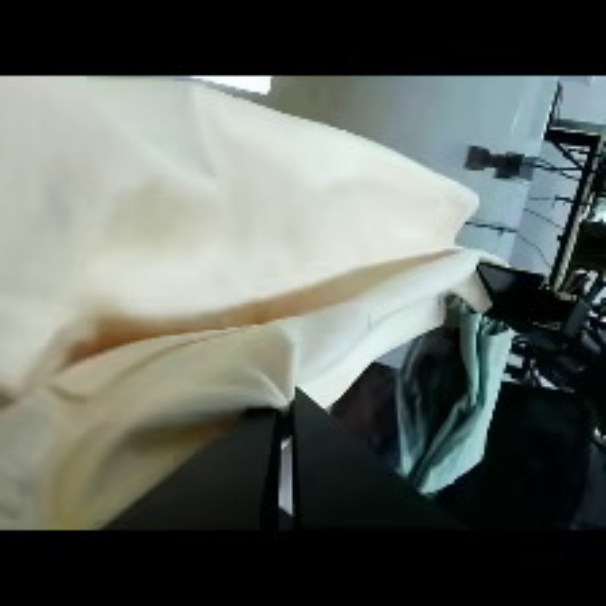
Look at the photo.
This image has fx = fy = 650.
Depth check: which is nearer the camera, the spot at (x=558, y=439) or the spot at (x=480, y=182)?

the spot at (x=480, y=182)

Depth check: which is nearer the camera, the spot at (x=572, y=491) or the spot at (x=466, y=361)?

the spot at (x=466, y=361)

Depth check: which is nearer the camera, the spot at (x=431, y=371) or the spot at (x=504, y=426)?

the spot at (x=431, y=371)

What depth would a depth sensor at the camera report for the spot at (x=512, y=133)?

85.2 centimetres

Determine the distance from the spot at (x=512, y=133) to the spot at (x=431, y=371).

33.4 centimetres

